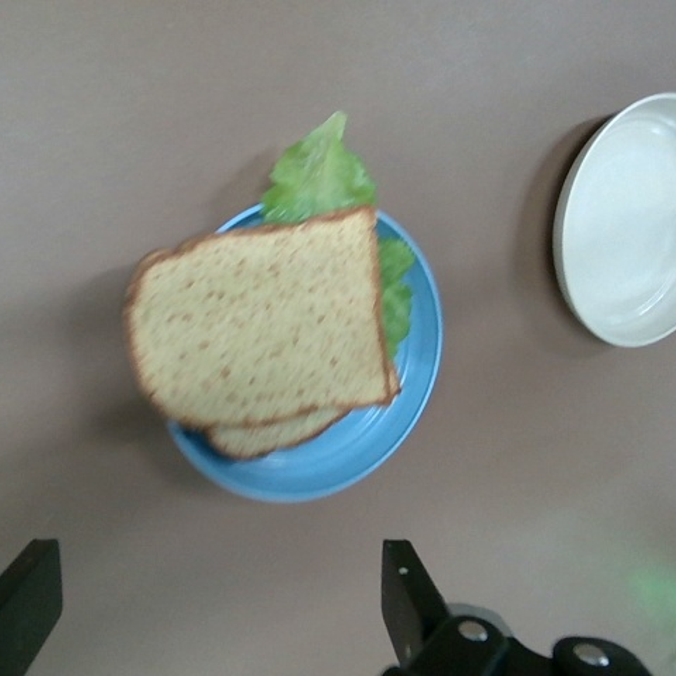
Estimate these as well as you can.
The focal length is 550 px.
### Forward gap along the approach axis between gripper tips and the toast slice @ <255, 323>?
Approximately 6.2 inches.

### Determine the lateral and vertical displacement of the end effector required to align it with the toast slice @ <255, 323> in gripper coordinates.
0.3 inches right, 2.4 inches up.

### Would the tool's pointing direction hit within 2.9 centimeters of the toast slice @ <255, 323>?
No.

